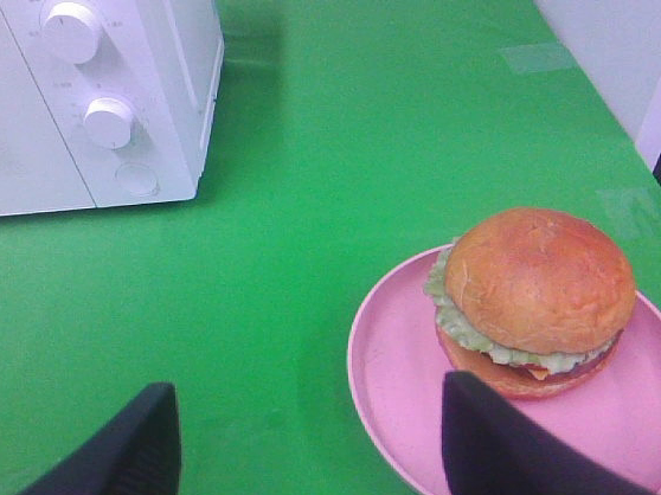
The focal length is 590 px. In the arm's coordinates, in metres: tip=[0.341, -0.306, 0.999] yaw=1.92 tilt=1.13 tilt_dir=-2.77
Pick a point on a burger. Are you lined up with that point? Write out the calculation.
Burger: at (532, 299)
Spot straight below the gripper: below the image
Offset right in the image ≈ 0.126 m
Offset up in the image ≈ 0.154 m
Image right, in the arm's axes = (cos(yaw), sin(yaw)) = (cos(1.92), sin(1.92)) = (-0.342, 0.940)
Image up, in the arm's axes = (-sin(yaw), cos(yaw)) = (-0.940, -0.342)
Move = offset right × image right + offset up × image up = 0.126 × (-0.342, 0.940) + 0.154 × (-0.940, -0.342) = (-0.188, 0.066) m
New position = tip + move = (0.341, -0.306) + (-0.188, 0.066) = (0.153, -0.240) m
Distance to move = √((-0.188)² + 0.066²) = 0.199 m
Lined up (within 0.02 m)? 0.199 ≥ 0.02, so no
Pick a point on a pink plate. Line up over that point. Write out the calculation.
Pink plate: at (396, 379)
Spot straight below the gripper: below the image
Offset right in the image ≈ 0.059 m
Offset up in the image ≈ 0.160 m
Image right, in the arm's axes = (cos(yaw), sin(yaw)) = (cos(1.92), sin(1.92)) = (-0.342, 0.940)
Image up, in the arm's axes = (-sin(yaw), cos(yaw)) = (-0.940, -0.342)
Move = offset right × image right + offset up × image up = 0.059 × (-0.342, 0.940) + 0.160 × (-0.940, -0.342) = (-0.171, 0.001) m
New position = tip + move = (0.341, -0.306) + (-0.171, 0.001) = (0.170, -0.305) m
Distance to move = √((-0.171)² + 0.001²) = 0.171 m
Lined up before the move (within 0.02 m)? 0.171 ≥ 0.02, so no
